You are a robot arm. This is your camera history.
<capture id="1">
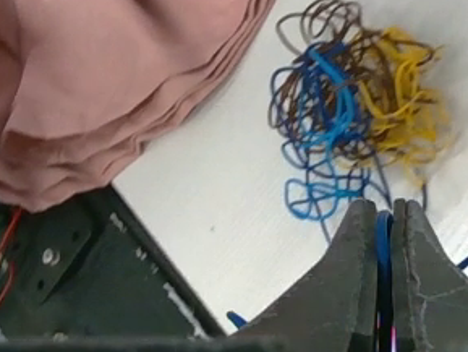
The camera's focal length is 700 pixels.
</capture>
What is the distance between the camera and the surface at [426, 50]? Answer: Relative to the camera, the surface at [426, 50] sits at a depth of 32.2 cm.
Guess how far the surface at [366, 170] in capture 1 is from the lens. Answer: The surface at [366, 170] in capture 1 appears at a camera distance of 36.2 cm.
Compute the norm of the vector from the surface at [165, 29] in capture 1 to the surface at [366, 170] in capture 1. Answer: As the crow flies, the surface at [165, 29] in capture 1 to the surface at [366, 170] in capture 1 is 18.0 cm.
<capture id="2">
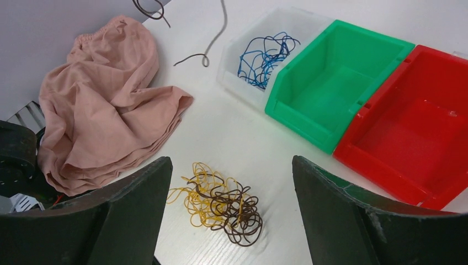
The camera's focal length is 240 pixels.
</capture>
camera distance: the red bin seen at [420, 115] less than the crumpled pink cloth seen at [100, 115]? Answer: Yes.
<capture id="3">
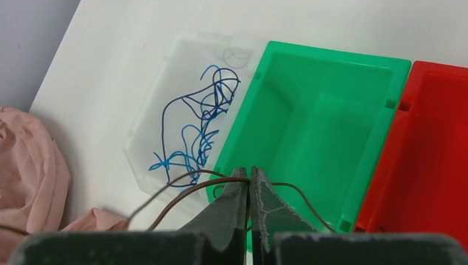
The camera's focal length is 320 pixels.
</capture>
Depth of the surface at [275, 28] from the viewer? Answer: In camera coordinates, the surface at [275, 28] has a depth of 38.8 cm.
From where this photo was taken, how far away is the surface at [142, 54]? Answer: The surface at [142, 54] appears at a camera distance of 50.4 cm.
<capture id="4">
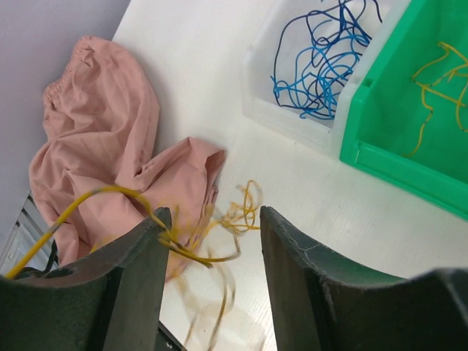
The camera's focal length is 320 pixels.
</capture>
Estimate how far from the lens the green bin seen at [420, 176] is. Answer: The green bin seen at [420, 176] lies at roughly 24.9 cm from the camera.
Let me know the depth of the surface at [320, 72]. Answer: From where the picture was taken, the surface at [320, 72] is about 33.8 cm away.
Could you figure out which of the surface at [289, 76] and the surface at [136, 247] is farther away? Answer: Checking the surface at [289, 76] against the surface at [136, 247], the farther from the camera turns out to be the surface at [289, 76].
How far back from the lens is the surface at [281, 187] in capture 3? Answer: The surface at [281, 187] in capture 3 has a depth from the camera of 31.5 cm.
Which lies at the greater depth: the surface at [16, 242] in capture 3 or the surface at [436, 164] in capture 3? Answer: Between the surface at [16, 242] in capture 3 and the surface at [436, 164] in capture 3, the greater distance from the camera belongs to the surface at [16, 242] in capture 3.
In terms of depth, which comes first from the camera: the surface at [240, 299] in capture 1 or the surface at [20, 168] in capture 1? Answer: Measured from the camera, the closer of the surface at [240, 299] in capture 1 and the surface at [20, 168] in capture 1 is the surface at [240, 299] in capture 1.
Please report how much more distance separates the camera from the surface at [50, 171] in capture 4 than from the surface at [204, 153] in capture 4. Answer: The camera's distance to the surface at [50, 171] in capture 4 is greater than its distance to the surface at [204, 153] in capture 4 by 8.5 cm.
